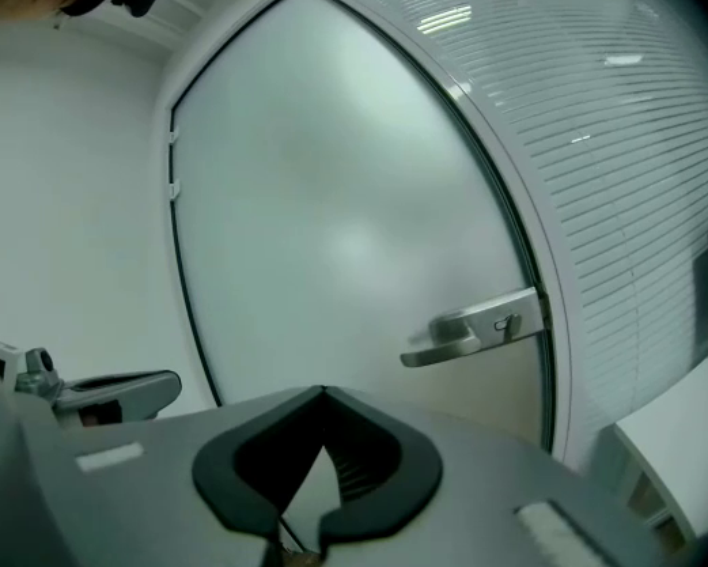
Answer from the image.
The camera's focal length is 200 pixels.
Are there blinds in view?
Yes, there are horizontal blinds on the right.
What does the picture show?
A wide-angle view of a closed frosted door with a metal lever, next to a white wall and horizontal blinds, with grey equipment in the foreground.
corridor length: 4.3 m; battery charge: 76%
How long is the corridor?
The corridor is 4.3 m long.
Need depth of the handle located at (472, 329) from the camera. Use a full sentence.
Looking through the camera, the handle located at (472, 329) is about 28.4 centimeters away.
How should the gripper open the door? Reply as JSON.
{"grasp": "hold the lever near its free end", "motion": "press it down, then gently push or pull", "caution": "don't force it if it's locked"}
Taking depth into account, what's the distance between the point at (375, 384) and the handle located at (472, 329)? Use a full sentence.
The distance separating the point at (375, 384) and the handle located at (472, 329) is roughly 19.6 centimeters.
